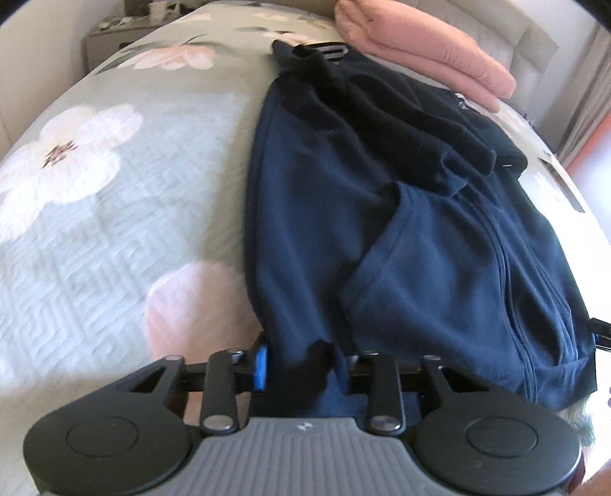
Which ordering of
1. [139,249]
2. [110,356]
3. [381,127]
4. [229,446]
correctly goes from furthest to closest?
[381,127] → [139,249] → [110,356] → [229,446]

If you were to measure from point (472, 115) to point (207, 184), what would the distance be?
0.51 meters

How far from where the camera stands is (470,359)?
0.606 ft

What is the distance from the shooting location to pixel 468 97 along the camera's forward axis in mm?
767

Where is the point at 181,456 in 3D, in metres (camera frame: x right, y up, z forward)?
(-0.026, -0.038, 0.047)

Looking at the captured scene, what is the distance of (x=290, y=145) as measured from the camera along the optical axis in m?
0.25

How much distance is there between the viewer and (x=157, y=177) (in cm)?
20.4

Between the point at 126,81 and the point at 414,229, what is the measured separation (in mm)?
421

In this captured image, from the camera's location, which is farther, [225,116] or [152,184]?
[225,116]

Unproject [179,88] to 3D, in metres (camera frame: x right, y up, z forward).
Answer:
(-0.161, 0.233, 0.291)

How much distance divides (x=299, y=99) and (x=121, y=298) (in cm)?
28.8

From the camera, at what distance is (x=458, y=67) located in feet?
2.21

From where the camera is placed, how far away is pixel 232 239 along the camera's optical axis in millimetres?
191

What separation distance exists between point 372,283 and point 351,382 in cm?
10.8

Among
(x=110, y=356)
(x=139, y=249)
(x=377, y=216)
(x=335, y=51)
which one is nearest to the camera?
(x=110, y=356)

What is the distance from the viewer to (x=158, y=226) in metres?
0.18

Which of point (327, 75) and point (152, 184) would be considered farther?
point (327, 75)

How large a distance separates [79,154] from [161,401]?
26.5 cm

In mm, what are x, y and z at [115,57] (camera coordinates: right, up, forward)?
(-352, 395, 336)

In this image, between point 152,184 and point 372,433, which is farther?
point 152,184

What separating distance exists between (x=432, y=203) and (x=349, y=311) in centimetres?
17.6

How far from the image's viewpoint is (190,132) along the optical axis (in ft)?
0.80

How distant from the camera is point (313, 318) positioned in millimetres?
169
